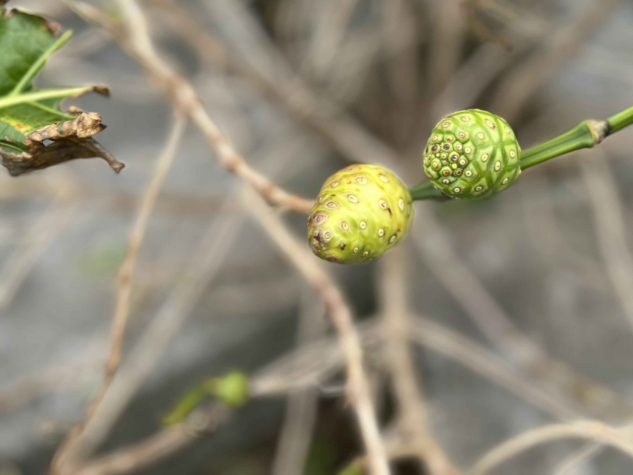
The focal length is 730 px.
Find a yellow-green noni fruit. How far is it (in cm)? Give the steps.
Pixel: (359, 214)
Edges: (313, 250), (401, 181)
Size in the image = √((401 − 313)² + (250 − 181)²) = 112 px
True size ≈ 4.8 cm
Distance from the camera = focal length × true size / size in the image = 730 × 4.8 / 112 = 31.3 cm
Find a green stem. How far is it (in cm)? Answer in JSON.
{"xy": [602, 127], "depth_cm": 32.0}
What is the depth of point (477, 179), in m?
0.306
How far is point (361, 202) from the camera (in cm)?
31.2
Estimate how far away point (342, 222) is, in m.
0.304
